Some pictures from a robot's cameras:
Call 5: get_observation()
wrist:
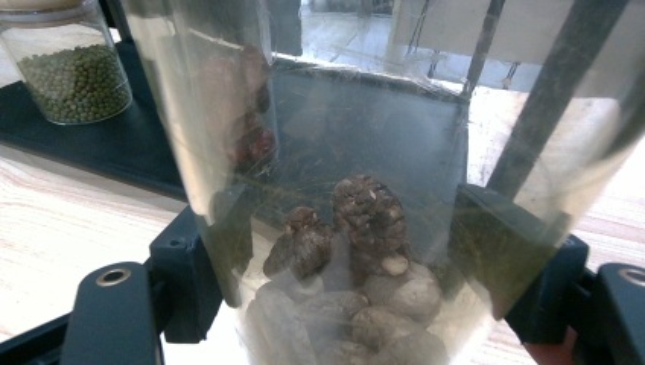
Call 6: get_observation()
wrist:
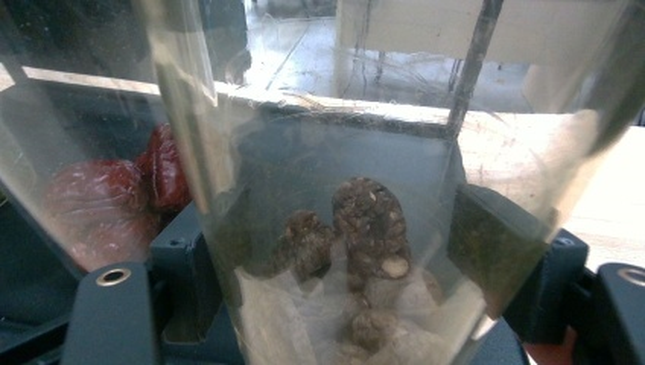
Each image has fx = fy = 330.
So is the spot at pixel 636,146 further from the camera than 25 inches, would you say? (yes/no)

No

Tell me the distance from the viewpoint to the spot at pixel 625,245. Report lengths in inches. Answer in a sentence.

The spot at pixel 625,245 appears at a camera distance of 7.3 inches.

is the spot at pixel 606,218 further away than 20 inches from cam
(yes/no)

No

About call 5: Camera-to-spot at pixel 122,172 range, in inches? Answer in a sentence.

From the lens, the spot at pixel 122,172 is about 8.1 inches away.

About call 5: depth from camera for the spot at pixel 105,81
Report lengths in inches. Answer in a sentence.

The depth at the spot at pixel 105,81 is 9.7 inches.

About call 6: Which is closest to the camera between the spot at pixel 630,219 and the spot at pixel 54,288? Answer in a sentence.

Of the spot at pixel 630,219 and the spot at pixel 54,288, the one in front from the camera's view is the spot at pixel 54,288.

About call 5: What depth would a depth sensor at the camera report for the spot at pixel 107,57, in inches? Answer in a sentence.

The spot at pixel 107,57 appears at a camera distance of 9.6 inches.

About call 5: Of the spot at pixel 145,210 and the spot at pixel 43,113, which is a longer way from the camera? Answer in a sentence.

Of the spot at pixel 145,210 and the spot at pixel 43,113, the one sitting further away is the spot at pixel 43,113.

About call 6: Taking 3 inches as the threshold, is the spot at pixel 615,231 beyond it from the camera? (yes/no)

Yes

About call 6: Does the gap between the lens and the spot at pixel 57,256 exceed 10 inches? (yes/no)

No

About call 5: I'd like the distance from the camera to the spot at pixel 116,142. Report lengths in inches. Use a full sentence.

The distance between the camera and the spot at pixel 116,142 comes out to 9.2 inches.

